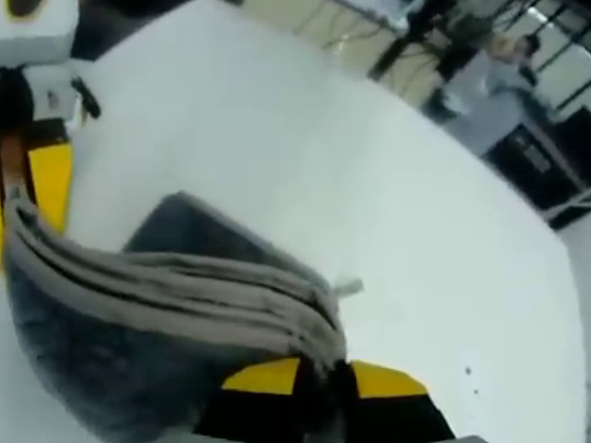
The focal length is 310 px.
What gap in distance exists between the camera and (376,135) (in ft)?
1.557

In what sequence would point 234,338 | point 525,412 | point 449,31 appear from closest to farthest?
point 234,338, point 525,412, point 449,31

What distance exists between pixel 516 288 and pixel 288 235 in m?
0.467

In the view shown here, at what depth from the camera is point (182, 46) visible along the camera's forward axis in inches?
15.04

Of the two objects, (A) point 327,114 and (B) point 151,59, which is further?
(A) point 327,114

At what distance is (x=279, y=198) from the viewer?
13.16 inches

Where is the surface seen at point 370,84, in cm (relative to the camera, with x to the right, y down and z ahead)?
(14.2, -26.7, 55.7)

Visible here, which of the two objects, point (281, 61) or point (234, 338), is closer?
point (234, 338)

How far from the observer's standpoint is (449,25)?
327.0 centimetres

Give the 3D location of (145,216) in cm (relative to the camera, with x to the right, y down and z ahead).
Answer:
(-13.5, -0.4, 25.9)

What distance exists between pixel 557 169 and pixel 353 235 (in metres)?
2.435

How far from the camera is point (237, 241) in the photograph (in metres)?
0.249

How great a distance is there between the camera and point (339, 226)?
35.2 cm

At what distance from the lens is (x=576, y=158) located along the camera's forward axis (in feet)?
6.167

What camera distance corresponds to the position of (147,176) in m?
0.277

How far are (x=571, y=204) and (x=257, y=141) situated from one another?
2.840 metres

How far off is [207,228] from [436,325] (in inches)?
11.57

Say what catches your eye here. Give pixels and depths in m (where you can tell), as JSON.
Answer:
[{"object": "white table", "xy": [415, 220], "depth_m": 0.421}, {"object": "grey terry-cloth towel", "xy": [172, 316]}]
